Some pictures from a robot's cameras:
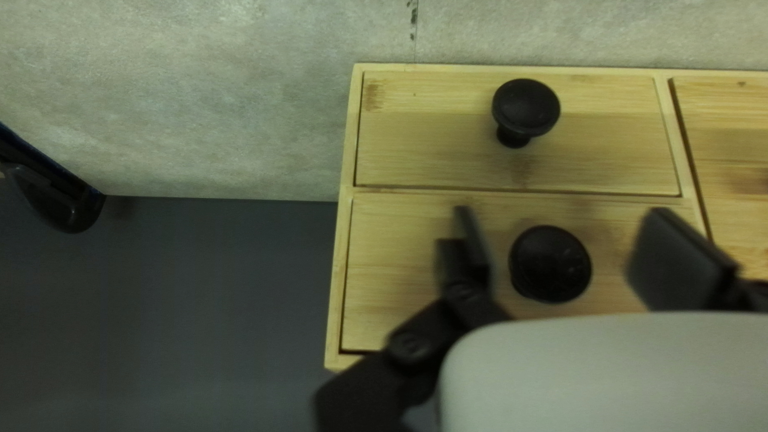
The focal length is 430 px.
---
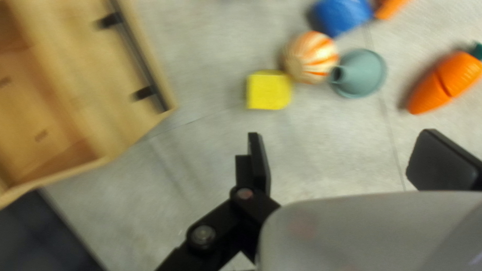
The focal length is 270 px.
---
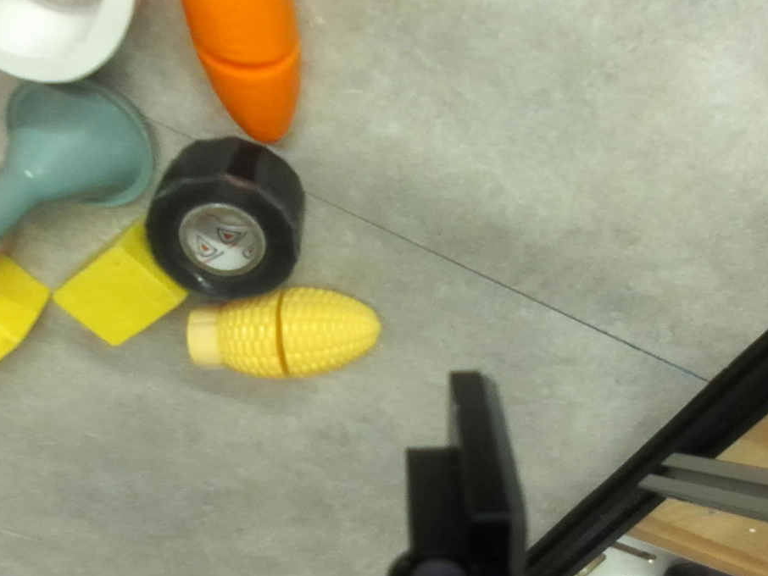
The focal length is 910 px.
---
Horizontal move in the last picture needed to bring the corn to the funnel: left.
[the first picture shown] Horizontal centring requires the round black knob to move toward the left.
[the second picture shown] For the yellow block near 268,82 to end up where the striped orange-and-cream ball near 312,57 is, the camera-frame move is 3.8 cm right, 1.6 cm up and 4.1 cm back.
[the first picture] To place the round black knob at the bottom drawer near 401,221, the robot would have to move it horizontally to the left in the image.
